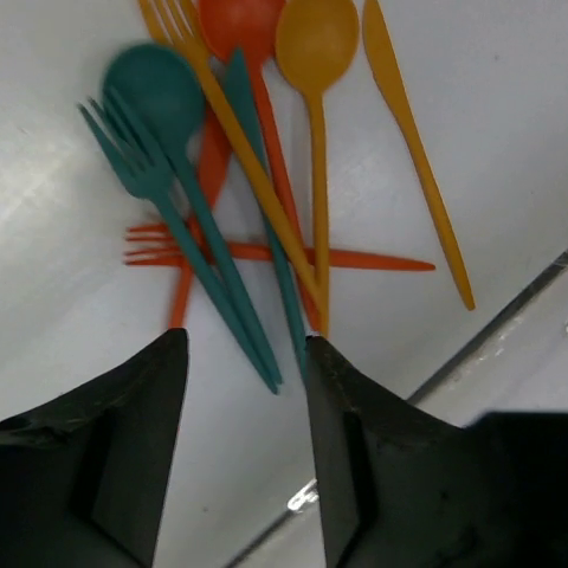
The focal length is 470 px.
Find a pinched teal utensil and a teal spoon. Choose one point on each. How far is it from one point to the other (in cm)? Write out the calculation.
Pinched teal utensil: pixel (140, 165), depth: about 20.3 cm
Teal spoon: pixel (150, 76), depth: about 19.0 cm
Gap across the image: about 3.4 cm
Depth gap = 20.3 - 19.0 = 1.3 cm
Total distance = sqrt(gap across the image^2 + depth gap^2) = sqrt(3.4^2 + 1.3^2) = 3.6 cm
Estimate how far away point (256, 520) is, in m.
0.293
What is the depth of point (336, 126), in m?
0.231
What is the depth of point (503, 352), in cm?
30.7
